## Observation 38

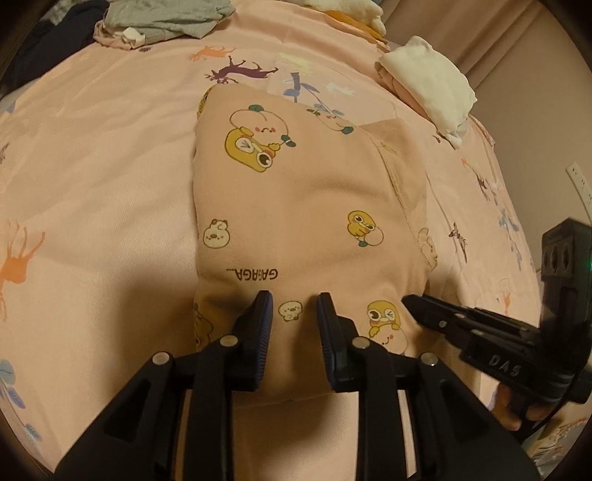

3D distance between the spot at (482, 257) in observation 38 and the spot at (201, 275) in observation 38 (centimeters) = 36.5
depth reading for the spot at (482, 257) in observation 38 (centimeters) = 26.2
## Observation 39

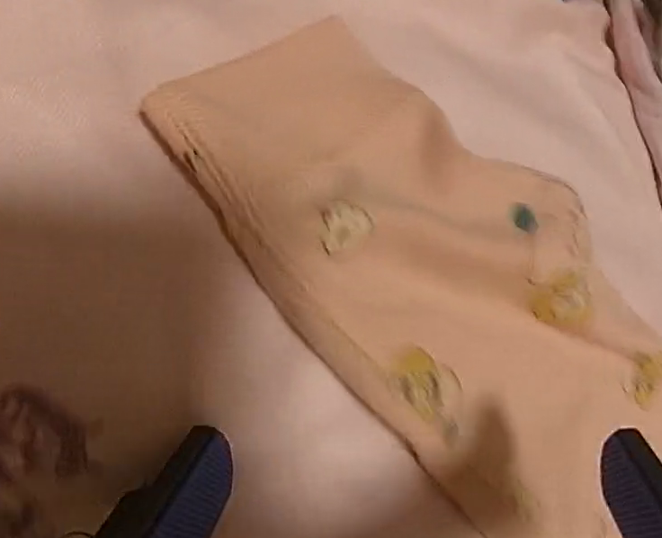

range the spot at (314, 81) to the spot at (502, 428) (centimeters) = 11.6
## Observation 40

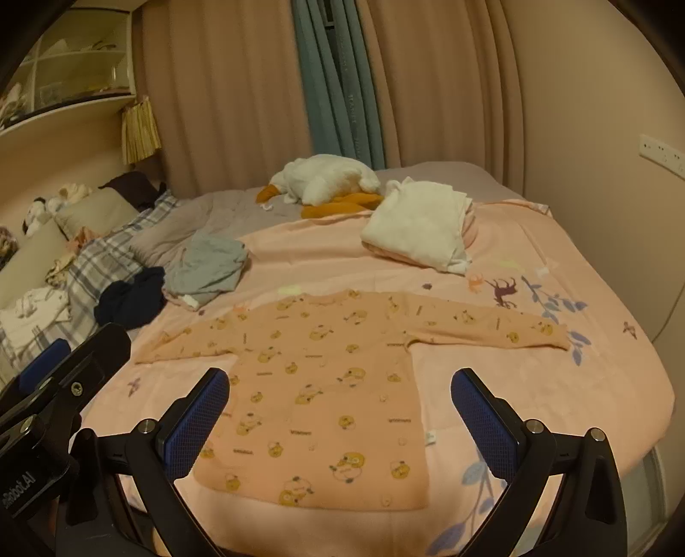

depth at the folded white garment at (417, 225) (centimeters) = 62.3
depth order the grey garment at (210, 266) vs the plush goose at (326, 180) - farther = plush goose
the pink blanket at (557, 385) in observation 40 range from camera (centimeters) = 31.0
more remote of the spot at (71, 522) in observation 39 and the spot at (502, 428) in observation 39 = spot at (502, 428) in observation 39
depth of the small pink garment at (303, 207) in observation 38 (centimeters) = 13.2
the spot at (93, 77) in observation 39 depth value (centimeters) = 12.6
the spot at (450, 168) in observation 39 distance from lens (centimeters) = 17.2
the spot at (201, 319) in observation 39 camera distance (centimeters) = 12.3
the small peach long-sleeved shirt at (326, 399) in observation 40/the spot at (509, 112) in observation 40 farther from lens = spot at (509, 112) in observation 40
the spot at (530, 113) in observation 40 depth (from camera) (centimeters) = 94.2
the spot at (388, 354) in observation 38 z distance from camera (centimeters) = 6.8
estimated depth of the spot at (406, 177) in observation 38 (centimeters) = 16.5
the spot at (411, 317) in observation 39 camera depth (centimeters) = 14.8
